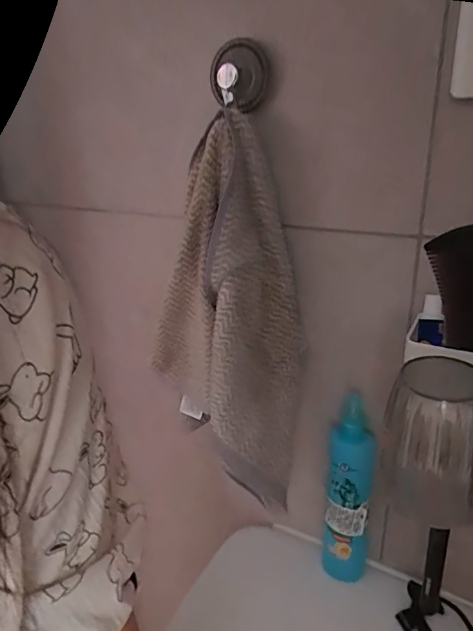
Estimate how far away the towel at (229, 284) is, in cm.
42.4
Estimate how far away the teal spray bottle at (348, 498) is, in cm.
47.0
